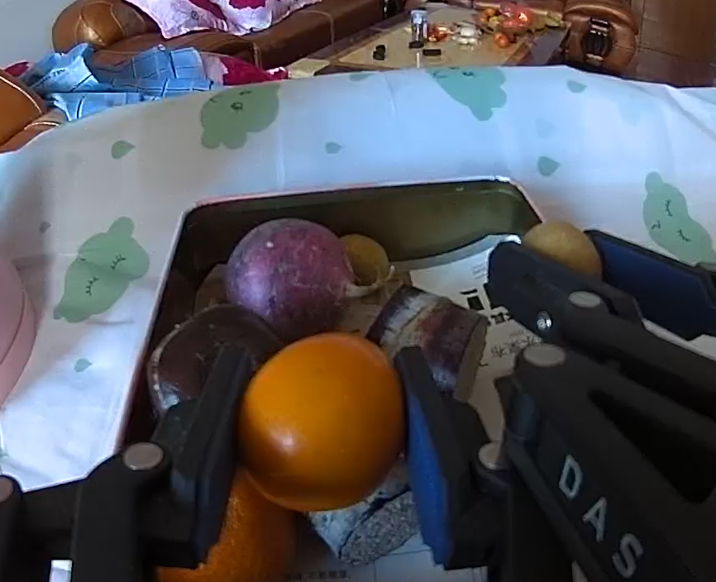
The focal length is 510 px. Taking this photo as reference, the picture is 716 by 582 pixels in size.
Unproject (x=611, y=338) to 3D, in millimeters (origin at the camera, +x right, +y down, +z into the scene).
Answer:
(43, 9, 79)

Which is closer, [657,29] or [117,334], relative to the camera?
[117,334]

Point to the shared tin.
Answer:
[179, 264]

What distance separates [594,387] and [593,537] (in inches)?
0.92

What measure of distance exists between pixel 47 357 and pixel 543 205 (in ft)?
0.86

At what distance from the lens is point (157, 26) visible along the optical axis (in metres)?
1.95

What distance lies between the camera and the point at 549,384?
0.226 feet

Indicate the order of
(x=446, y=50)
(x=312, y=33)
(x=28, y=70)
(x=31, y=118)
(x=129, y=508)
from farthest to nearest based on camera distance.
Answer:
(x=312, y=33) → (x=446, y=50) → (x=28, y=70) → (x=31, y=118) → (x=129, y=508)

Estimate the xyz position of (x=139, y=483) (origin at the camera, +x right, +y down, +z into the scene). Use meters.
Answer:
(-0.033, 0.031, 0.070)

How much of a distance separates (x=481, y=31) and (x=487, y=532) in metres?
2.04

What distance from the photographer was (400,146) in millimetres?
261

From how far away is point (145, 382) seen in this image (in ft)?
0.46

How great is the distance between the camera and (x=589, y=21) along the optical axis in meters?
2.56

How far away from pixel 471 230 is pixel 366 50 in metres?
1.60

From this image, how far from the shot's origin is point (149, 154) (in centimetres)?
25.1

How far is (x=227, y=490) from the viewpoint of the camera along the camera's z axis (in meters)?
0.09

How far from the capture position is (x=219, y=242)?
0.748 feet

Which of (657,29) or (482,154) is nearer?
(482,154)
